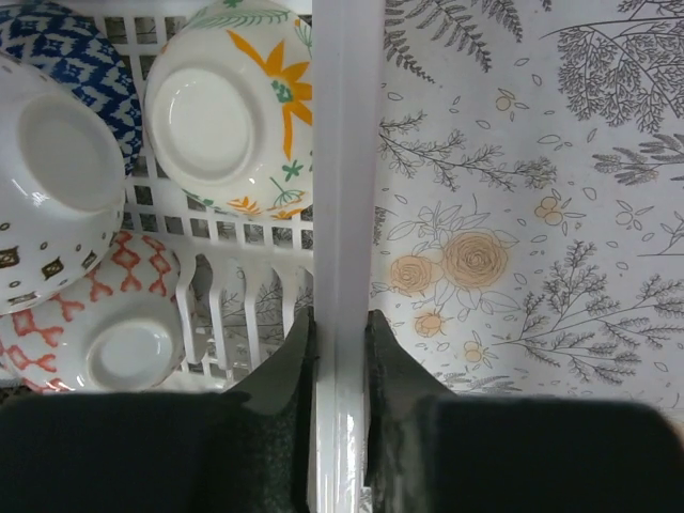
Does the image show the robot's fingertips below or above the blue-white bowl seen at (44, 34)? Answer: below
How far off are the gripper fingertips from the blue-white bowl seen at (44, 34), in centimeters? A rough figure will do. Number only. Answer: 23
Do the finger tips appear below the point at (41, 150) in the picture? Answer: yes
